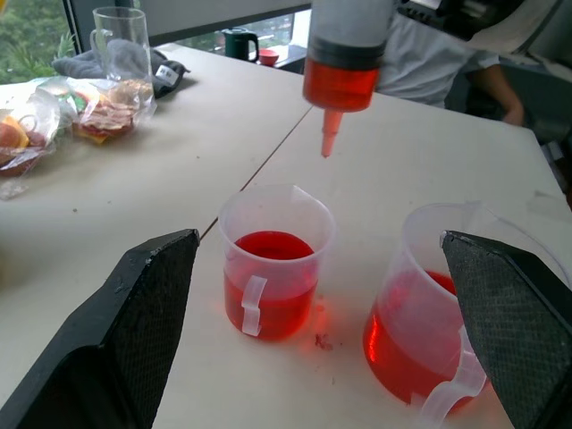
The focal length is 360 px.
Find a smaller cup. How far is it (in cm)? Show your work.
Location: (277, 230)
Edges: (274, 186), (285, 336)
Size in pixels = √((285 - 274)² + (336 - 186)²) = 150 px
True size ≈ 10.8 cm
Distance from the camera = focal length · true size / size in pixels = 360 · 10.8 / 150 = 25.9 cm
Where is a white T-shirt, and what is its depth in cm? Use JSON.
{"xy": [424, 58], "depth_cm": 93.8}
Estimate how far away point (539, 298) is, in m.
0.064
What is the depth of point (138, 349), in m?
0.064
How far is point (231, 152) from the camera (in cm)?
44.7
